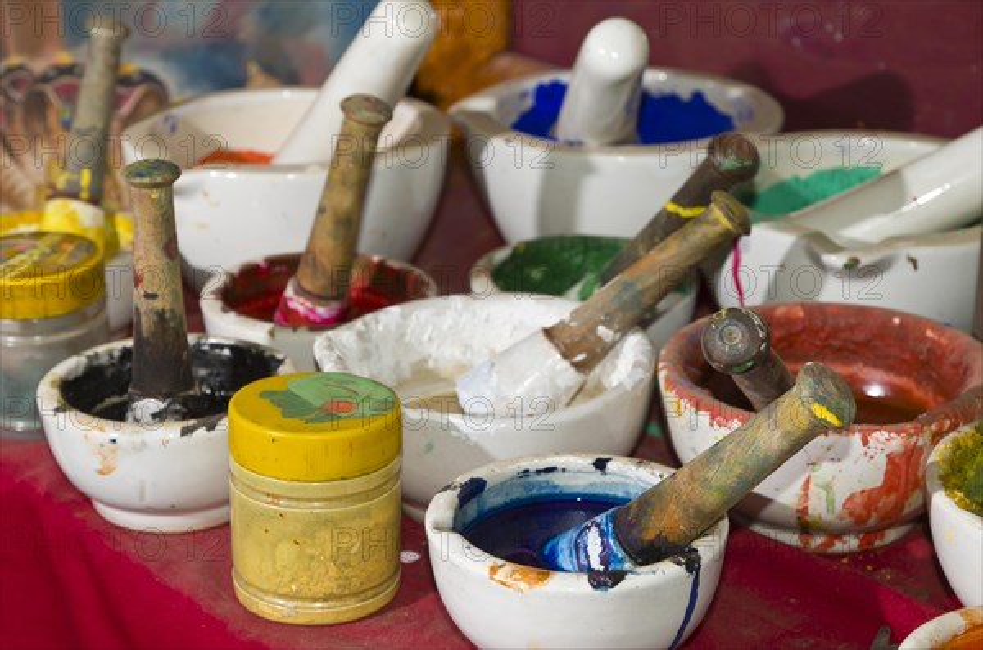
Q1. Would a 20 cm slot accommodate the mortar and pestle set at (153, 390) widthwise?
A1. yep

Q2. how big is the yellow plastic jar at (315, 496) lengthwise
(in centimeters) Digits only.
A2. 9.2

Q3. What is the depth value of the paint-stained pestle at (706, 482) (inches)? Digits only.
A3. 33.5

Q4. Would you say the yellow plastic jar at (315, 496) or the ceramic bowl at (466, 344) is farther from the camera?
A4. ceramic bowl

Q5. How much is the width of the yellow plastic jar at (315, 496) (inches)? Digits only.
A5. 2.5

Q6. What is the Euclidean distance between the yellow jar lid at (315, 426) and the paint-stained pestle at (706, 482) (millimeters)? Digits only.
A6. 142

